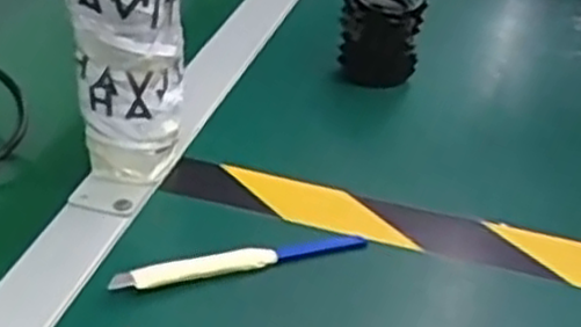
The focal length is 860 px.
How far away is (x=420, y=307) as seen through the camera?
446 mm

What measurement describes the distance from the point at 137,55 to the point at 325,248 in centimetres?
14.7

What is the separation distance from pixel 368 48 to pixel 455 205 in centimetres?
18.3

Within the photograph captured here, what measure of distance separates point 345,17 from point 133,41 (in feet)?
0.69

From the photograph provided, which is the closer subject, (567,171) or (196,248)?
(196,248)

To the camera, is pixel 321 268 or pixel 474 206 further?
pixel 474 206

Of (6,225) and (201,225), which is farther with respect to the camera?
(6,225)

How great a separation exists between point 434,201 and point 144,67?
13.85 inches

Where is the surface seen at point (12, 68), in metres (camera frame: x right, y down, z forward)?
(-0.347, -0.118, 1.057)

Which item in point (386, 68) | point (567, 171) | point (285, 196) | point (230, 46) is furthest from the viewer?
point (230, 46)

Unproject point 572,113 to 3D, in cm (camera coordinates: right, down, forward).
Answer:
(22.1, -3.9, 68.6)

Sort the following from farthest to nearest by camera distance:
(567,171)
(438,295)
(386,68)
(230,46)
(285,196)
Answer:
(230,46) > (567,171) > (386,68) > (285,196) > (438,295)

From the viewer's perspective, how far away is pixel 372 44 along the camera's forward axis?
0.63 meters

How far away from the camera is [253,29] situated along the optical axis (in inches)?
37.71

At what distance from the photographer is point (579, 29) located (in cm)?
75.0

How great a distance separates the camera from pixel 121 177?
1.661ft

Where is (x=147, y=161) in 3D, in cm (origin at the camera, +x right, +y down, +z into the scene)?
(-8.5, -0.1, 50.6)

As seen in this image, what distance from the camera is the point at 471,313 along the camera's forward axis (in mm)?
444

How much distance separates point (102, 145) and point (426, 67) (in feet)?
1.74

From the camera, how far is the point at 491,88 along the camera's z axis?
0.69 metres

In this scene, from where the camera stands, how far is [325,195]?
510mm

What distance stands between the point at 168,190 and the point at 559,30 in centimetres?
40.0

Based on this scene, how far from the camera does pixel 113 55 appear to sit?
463 mm
